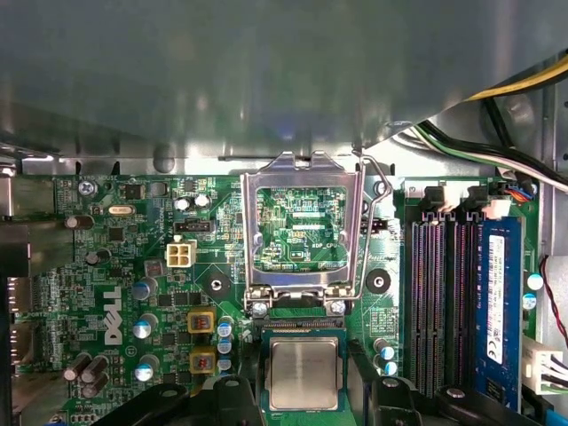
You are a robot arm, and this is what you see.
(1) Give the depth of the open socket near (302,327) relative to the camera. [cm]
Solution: approx. 15.5 centimetres
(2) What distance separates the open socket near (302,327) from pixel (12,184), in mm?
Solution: approx. 127 millimetres
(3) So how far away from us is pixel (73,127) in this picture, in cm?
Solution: approx. 9.9 centimetres
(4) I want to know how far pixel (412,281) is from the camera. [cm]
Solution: approx. 16.4 centimetres
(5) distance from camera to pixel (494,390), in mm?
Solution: approx. 149 millimetres
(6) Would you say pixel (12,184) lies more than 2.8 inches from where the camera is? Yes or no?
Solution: yes
